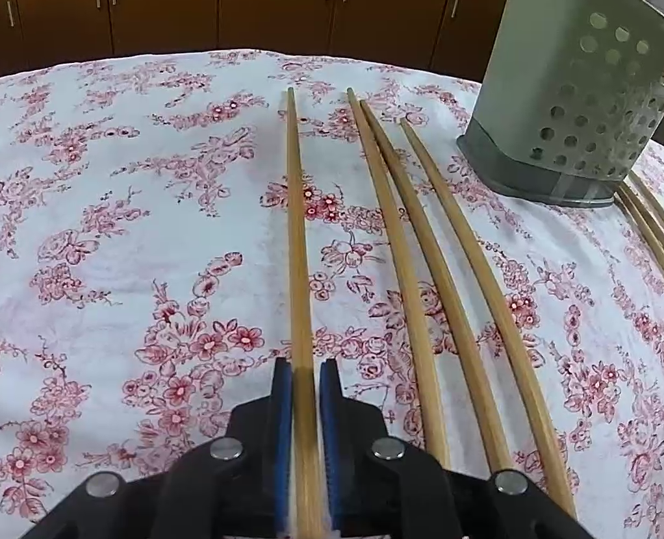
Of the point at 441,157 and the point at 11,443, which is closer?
the point at 11,443

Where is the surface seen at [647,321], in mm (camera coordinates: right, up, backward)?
(181, -29, -174)

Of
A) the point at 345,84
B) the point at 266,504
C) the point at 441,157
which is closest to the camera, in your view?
the point at 266,504

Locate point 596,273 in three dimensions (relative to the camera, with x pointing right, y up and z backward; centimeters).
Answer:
(15.0, -0.2, -19.0)

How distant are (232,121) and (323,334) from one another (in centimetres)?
15.1

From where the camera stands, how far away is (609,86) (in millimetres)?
161

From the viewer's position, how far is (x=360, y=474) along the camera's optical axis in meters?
0.073

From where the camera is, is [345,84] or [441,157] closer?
[441,157]

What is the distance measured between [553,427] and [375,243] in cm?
10.9

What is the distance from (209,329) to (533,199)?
199mm

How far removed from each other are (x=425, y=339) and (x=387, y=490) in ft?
0.263

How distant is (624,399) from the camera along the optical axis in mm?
141

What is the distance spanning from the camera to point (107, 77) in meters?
0.253

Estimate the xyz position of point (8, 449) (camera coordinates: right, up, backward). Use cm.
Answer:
(-10.7, -6.0, -9.0)

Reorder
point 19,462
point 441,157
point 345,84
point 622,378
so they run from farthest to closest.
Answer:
1. point 345,84
2. point 441,157
3. point 622,378
4. point 19,462

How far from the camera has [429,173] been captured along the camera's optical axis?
21.6 cm

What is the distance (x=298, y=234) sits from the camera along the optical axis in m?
0.167

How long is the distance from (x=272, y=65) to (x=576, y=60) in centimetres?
22.5

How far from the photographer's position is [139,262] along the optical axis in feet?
0.489

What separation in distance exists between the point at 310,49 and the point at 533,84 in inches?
49.31

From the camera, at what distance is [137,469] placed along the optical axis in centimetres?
10.0

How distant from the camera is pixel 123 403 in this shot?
0.112m

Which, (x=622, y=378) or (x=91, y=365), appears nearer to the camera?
(x=91, y=365)
